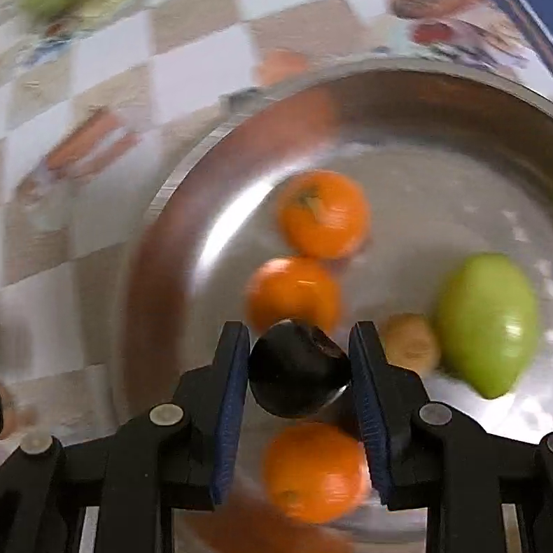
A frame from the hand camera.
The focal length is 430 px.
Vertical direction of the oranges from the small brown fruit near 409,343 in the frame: up
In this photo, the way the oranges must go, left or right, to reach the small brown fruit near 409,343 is right.
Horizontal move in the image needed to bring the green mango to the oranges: left.
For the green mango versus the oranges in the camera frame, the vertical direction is down.
